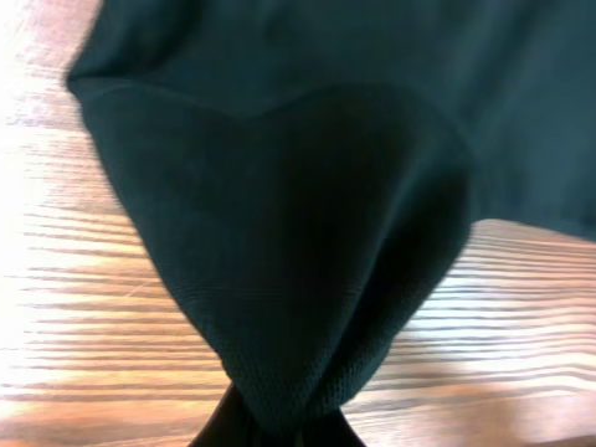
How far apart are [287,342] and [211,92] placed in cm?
13.7

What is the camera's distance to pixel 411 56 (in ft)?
0.697

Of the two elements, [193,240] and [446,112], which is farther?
[446,112]

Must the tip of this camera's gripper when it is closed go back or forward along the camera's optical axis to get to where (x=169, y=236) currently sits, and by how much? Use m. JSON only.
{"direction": "forward", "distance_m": 0.089}

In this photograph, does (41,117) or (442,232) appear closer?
(41,117)

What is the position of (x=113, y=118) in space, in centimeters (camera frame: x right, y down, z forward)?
(-8.2, -4.7, 17.5)

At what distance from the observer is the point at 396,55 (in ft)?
0.689

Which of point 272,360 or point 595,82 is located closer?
point 272,360

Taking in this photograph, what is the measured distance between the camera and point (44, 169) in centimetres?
17.6

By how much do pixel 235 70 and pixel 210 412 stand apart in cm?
20.6

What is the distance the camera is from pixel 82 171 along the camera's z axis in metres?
0.181

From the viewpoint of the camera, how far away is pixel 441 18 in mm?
210

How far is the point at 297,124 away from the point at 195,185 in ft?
0.200

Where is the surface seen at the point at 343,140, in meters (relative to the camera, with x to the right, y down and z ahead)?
(0.024, -0.044, 0.216)

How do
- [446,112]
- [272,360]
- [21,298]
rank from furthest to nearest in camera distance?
[446,112] > [21,298] > [272,360]

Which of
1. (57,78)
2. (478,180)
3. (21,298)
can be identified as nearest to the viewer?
(57,78)

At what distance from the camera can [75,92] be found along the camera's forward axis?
170mm

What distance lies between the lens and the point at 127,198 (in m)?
0.185

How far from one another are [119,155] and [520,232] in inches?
10.31

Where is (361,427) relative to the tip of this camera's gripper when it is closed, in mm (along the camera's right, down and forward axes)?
(53, 121, 211)

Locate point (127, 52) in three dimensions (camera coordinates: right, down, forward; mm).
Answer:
(-73, -73, 169)

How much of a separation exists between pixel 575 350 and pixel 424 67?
0.980 ft

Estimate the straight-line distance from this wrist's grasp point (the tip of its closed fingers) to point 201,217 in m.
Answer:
0.108

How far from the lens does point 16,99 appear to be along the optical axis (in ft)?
0.536

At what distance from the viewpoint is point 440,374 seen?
31.3 cm

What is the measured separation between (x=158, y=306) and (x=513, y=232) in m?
0.238

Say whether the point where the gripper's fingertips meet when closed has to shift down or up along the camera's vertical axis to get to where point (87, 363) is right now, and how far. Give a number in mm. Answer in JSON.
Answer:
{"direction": "down", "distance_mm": 43}
